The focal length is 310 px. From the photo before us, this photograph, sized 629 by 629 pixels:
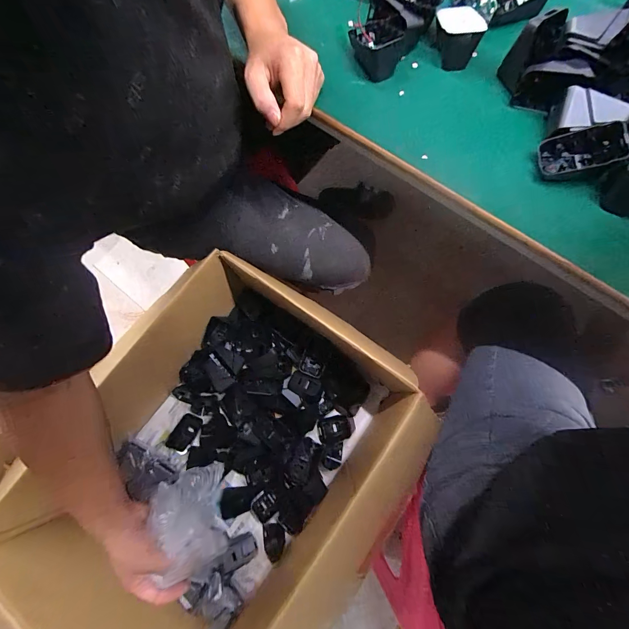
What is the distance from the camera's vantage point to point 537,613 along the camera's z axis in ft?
0.968

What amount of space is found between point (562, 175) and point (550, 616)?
16.99 inches

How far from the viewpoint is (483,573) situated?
1.110 feet

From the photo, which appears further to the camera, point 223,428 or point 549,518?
point 223,428

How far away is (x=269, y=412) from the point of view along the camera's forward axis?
23.20 inches

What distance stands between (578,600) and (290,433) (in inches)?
16.23

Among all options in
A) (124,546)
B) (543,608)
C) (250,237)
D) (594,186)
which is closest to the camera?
(543,608)

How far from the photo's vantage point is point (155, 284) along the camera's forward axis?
0.593m

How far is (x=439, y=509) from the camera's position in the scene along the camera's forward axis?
1.359 feet

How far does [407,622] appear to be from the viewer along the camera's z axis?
1.659ft

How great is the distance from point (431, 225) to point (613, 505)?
985mm

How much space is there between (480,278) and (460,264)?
0.082 meters

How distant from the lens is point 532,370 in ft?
1.483

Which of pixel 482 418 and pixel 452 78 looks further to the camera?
pixel 482 418

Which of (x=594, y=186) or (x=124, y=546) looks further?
(x=124, y=546)

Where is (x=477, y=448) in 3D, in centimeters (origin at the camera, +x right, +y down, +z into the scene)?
(21.7, 17.9, 41.9)

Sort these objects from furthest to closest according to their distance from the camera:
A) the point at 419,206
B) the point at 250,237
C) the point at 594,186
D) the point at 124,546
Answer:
the point at 419,206
the point at 250,237
the point at 124,546
the point at 594,186

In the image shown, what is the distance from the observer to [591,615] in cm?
27.0

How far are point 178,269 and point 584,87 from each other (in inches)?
25.26

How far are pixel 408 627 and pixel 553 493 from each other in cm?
37.2

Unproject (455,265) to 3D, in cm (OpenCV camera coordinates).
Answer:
(48.0, -16.8, 107.1)

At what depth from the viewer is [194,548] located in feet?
1.320

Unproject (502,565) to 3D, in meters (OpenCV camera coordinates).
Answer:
(0.198, 0.264, 0.331)
